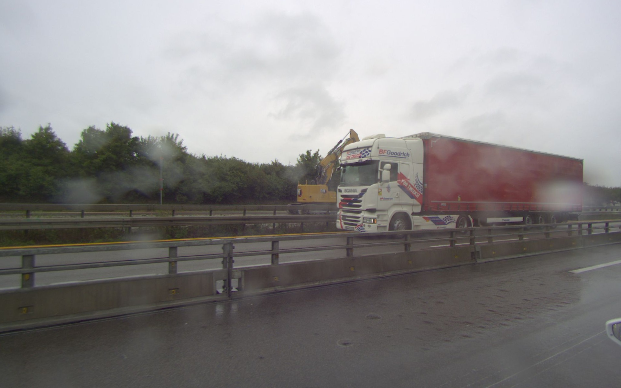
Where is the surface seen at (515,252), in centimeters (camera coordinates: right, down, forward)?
(556, 147, 874)

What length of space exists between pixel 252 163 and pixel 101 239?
107 ft

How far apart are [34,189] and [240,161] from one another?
64.1 ft

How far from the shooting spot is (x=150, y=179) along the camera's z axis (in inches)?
1285

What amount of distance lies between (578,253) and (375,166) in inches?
305

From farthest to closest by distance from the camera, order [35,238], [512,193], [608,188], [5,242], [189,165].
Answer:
[189,165]
[512,193]
[608,188]
[35,238]
[5,242]

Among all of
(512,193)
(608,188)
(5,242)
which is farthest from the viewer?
(512,193)

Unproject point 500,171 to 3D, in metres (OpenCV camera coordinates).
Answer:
(8.99, -1.13, 15.30)

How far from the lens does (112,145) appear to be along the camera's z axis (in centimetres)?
3049

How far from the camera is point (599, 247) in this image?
12028mm

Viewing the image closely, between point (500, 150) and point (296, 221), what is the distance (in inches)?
403

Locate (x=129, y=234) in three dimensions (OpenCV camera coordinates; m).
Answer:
(-6.27, 1.26, 10.88)

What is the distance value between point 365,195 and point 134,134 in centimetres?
2883

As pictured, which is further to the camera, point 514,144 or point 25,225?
point 514,144

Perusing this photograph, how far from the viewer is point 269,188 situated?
3969cm

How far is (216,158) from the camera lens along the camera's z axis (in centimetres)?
3956

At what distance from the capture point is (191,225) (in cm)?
1199

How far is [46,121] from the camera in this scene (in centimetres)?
2971

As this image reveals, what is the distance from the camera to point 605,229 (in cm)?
1189

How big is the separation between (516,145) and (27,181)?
37411 mm

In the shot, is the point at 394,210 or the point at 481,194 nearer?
the point at 394,210

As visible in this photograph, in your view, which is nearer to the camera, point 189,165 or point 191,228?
point 191,228

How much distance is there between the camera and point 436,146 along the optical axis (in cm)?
1292
